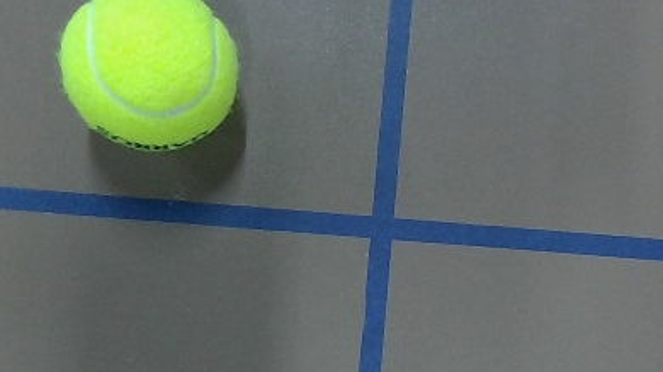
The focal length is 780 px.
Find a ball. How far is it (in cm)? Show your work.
Position in the image: (147, 60)
Edges: (86, 120), (211, 13)
Apparent span = √((211 - 86)² + (120 - 13)²) = 165 px
Actual span ≈ 6.4 cm
Depth = focal length · actual span / apparent span = 780 · 6.4 / 165 = 30.3 cm
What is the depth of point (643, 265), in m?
0.367
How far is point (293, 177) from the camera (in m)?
0.359
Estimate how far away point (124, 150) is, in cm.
35.5
